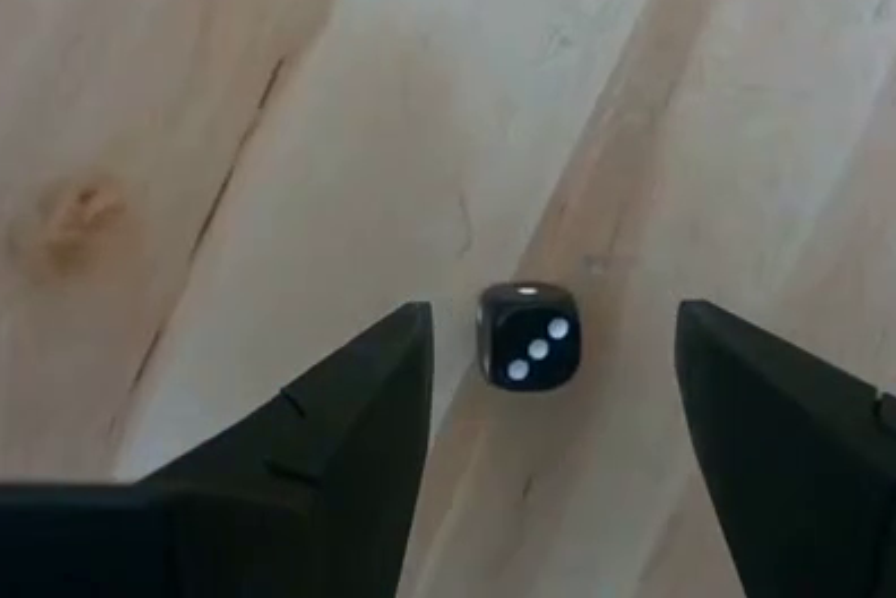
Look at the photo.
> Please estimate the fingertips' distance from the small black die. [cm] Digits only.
0.6
